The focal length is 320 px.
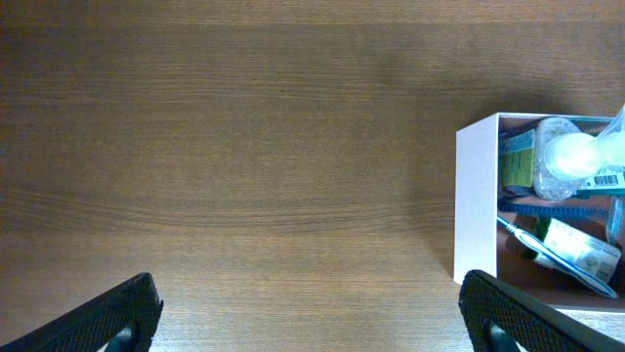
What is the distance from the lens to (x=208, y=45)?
426 mm

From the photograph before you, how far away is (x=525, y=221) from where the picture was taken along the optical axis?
401 mm

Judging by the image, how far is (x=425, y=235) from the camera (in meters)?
0.399

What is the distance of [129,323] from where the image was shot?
8.0 cm

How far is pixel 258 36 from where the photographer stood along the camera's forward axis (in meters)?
0.425

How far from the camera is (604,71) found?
41.1 cm

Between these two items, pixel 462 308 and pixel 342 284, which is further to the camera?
pixel 342 284

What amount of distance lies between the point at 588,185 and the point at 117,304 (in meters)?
0.443

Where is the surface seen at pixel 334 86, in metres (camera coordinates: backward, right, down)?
(-0.417, 0.025, -0.118)

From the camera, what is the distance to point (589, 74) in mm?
411

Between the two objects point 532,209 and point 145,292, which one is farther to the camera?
point 532,209

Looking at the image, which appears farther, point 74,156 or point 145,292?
point 74,156

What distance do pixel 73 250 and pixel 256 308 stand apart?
250mm

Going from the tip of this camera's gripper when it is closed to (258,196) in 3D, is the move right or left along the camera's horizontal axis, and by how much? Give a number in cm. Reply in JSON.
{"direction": "left", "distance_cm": 7.2}

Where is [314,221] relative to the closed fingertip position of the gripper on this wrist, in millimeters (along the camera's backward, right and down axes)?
(-309, 0, 23)

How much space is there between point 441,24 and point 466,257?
0.301 m

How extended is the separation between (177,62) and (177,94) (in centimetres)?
4.5

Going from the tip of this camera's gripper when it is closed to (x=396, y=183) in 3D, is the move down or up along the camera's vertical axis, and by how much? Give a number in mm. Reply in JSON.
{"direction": "up", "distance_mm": 25}

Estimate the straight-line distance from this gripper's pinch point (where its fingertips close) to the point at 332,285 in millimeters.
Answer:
320

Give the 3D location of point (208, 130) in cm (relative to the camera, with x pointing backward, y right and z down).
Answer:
(-41.6, -14.1, -6.1)

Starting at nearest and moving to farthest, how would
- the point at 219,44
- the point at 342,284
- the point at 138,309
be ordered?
the point at 138,309, the point at 342,284, the point at 219,44

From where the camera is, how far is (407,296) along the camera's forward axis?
394 mm

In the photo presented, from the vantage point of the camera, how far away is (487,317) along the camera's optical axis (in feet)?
0.271

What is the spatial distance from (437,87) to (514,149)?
0.126 m

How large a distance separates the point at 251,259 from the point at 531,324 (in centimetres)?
36.6

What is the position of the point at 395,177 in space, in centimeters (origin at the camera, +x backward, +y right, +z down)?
(-40.6, 10.3, 0.1)

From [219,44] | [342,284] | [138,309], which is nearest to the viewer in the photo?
[138,309]
